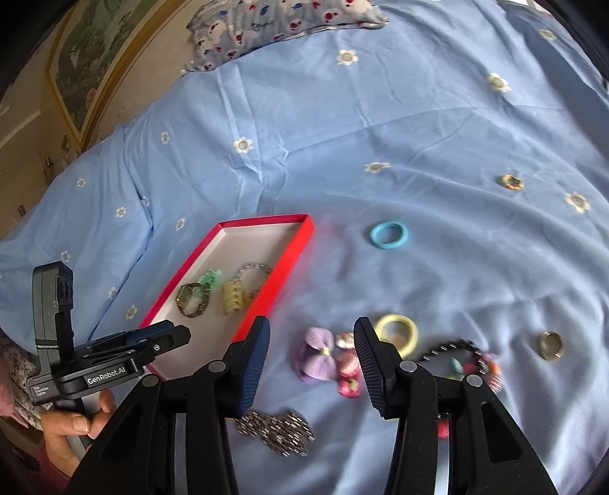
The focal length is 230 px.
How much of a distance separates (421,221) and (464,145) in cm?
20.9

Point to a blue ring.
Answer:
[388, 235]

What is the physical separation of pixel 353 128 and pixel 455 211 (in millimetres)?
294

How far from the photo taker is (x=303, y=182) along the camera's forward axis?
1.424 feet

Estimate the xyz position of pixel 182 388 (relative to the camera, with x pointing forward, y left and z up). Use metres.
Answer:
(0.066, 0.045, -0.045)

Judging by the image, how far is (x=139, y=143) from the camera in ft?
2.011

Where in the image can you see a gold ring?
(551,344)

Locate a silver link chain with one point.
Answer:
(275, 428)

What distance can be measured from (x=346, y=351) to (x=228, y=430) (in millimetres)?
132

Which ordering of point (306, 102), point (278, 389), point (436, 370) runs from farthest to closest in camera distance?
point (306, 102) > point (278, 389) > point (436, 370)

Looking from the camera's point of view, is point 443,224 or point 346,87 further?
point 346,87

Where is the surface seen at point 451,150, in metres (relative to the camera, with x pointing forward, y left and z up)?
(0.297, -0.231, 0.180)

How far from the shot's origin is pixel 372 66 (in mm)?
349

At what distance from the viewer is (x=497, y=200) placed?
0.630 ft

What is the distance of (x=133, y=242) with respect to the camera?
681 millimetres

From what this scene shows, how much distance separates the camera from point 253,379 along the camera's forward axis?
8.0 centimetres

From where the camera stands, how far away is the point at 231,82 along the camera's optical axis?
1.460 ft

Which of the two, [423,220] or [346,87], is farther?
[346,87]

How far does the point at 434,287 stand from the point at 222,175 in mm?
554

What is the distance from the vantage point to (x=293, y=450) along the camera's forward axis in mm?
131

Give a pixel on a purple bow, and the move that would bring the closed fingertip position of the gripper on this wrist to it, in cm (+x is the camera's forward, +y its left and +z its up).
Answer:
(318, 358), offset (4.4, -0.6, -4.0)

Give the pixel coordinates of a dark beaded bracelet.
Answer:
[462, 360]

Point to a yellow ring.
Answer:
(398, 333)
